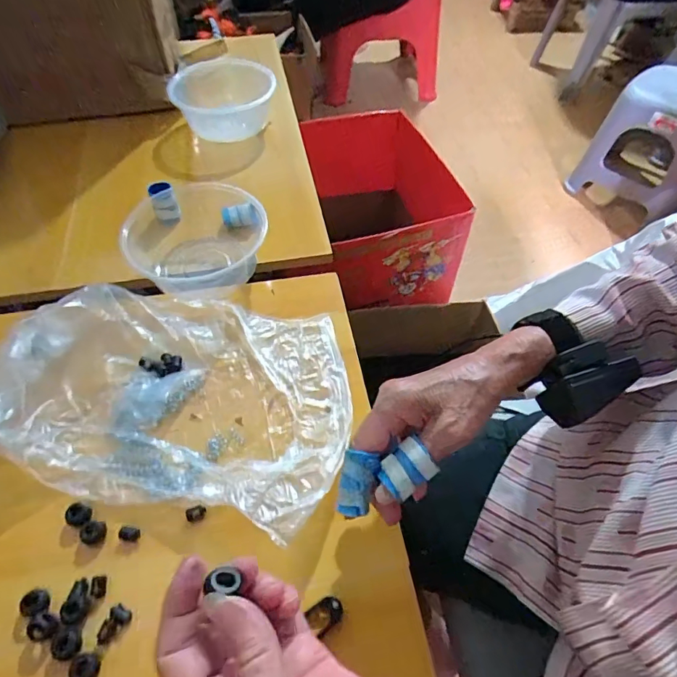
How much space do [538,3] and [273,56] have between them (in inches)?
71.69

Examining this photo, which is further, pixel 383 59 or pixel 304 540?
pixel 383 59

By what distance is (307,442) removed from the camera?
387mm

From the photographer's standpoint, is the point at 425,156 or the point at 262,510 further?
the point at 425,156

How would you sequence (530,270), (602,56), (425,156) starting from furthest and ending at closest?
(602,56) → (530,270) → (425,156)

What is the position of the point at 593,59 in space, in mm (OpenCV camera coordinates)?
(912, -1000, 1665)

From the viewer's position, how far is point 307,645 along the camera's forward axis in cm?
23.3

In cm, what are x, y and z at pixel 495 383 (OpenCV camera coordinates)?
(10.1, 2.9, 29.9)

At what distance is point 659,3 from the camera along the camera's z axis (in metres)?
1.464

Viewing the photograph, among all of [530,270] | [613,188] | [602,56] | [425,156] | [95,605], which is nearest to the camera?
[95,605]

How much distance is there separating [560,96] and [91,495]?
6.476 feet

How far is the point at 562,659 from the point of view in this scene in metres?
0.334

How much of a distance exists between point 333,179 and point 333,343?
0.722 meters

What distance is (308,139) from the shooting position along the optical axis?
0.969m

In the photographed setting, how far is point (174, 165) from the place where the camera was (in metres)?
0.640

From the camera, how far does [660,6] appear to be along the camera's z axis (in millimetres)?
1488

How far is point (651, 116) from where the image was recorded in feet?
3.906

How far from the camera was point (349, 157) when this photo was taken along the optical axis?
1.052m

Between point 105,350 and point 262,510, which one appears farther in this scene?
point 105,350

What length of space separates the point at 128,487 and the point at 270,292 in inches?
9.14

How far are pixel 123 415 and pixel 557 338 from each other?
341mm

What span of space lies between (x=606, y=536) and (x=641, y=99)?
130.8 centimetres

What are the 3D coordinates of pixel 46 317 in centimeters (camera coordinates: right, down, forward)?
(-25.9, -1.8, 41.2)
